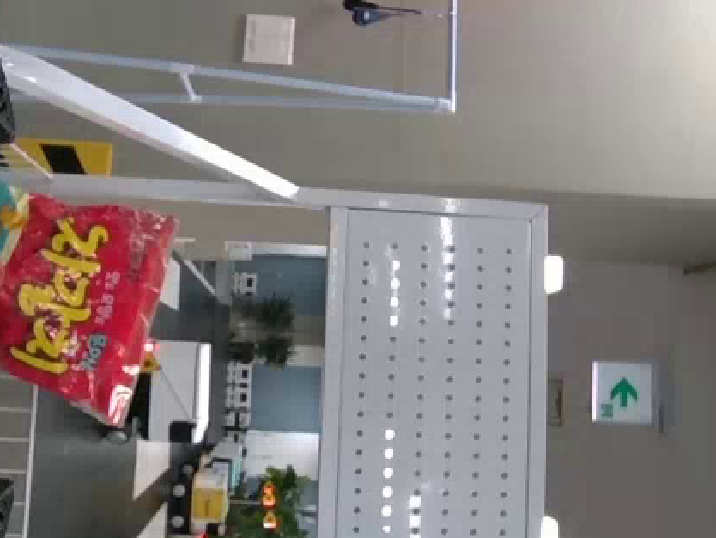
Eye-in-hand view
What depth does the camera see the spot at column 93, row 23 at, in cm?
161.8 cm
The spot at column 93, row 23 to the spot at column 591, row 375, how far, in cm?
201.8 cm
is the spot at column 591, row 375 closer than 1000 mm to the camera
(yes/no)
No
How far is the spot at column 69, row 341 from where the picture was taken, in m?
0.488 m
